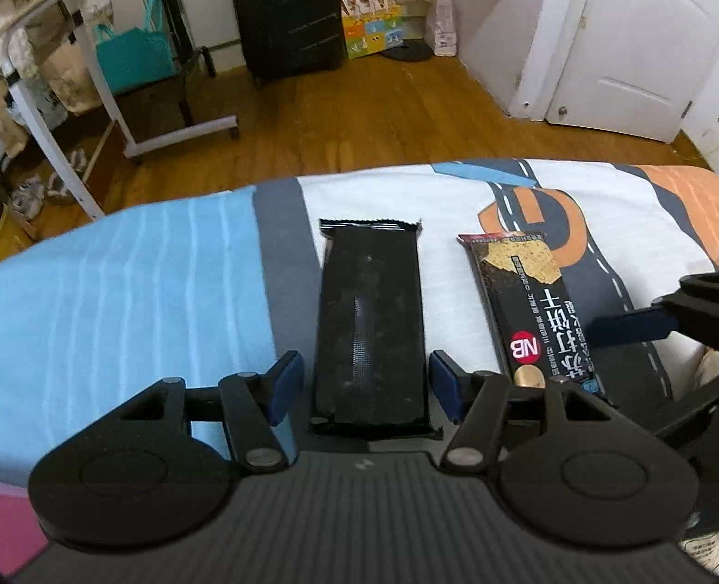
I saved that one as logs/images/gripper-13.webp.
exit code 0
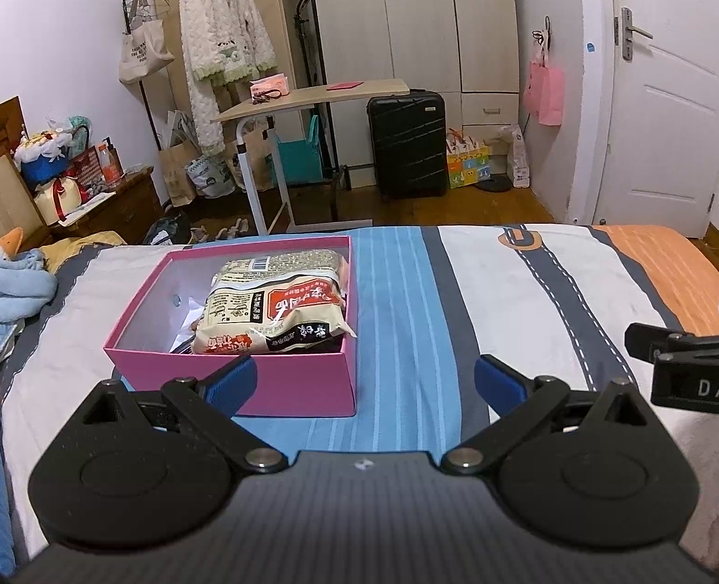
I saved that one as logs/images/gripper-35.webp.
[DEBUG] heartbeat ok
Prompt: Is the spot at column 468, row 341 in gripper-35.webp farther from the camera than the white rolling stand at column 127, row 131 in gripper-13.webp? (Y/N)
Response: N

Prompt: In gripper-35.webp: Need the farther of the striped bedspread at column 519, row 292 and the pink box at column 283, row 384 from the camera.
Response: The striped bedspread

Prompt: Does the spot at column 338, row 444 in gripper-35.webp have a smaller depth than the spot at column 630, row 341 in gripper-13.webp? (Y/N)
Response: N

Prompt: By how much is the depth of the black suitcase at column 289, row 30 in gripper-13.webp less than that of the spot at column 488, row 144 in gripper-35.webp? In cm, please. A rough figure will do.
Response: 81 centimeters

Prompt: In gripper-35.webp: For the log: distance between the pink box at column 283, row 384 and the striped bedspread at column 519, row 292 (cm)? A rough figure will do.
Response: 35 centimeters

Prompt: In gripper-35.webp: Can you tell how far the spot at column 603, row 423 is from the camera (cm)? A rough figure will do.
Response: 6 centimeters

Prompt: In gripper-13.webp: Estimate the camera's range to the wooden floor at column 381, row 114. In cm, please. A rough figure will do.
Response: 94 centimeters

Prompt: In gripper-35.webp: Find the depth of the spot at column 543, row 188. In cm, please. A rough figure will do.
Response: 150 centimeters

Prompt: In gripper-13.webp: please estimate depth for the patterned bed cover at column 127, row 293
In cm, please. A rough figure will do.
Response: 18 centimeters

